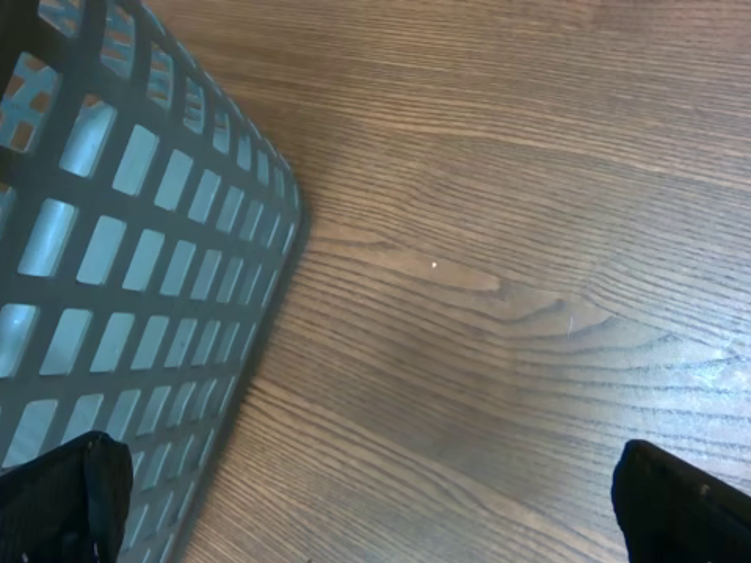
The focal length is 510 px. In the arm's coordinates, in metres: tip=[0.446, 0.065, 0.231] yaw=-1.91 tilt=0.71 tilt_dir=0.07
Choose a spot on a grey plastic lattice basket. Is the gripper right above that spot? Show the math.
Grey plastic lattice basket: at (88, 226)
Going straight down, the gripper lands at: (486, 403)
Offset right in the picture ≈ -0.116 m
Offset up in the picture ≈ 0.067 m
Picture right, in the arm's axes = (cos(yaw), sin(yaw)) = (cos(-1.91), sin(-1.91)) = (-0.333, -0.943)
Picture up, in the arm's axes = (-sin(yaw), cos(yaw)) = (0.943, -0.333)
Move = offset right · picture right + offset up · picture up = -0.116 · (-0.333, -0.943) + 0.067 · (0.943, -0.333) = (0.102, 0.087) m
New position = tip + move = (0.446, 0.065) + (0.102, 0.087) = (0.548, 0.152) m
Length of the move = √(0.102² + 0.087²) = 0.134 m
Lined up (within 0.02 m)? 0.134 ≥ 0.02, so no
